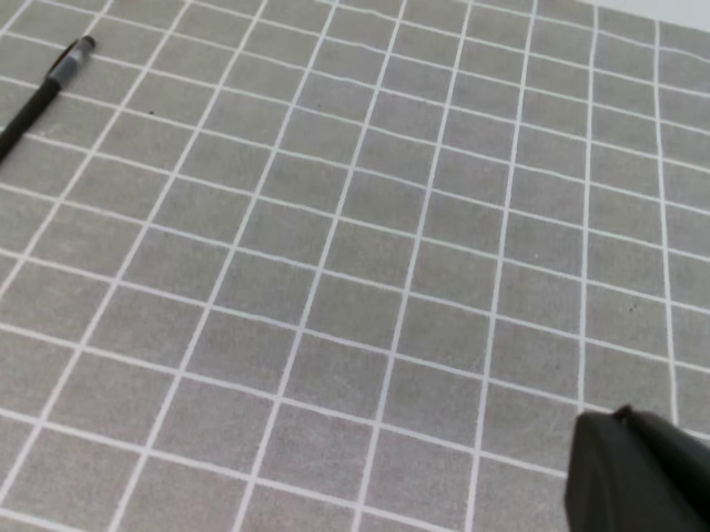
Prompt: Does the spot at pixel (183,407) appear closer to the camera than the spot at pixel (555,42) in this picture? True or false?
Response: True.

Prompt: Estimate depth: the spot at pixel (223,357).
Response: 41.6 cm.

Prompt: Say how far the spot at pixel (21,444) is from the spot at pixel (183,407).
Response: 8.6 cm.

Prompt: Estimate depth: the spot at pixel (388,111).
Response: 58.1 cm.

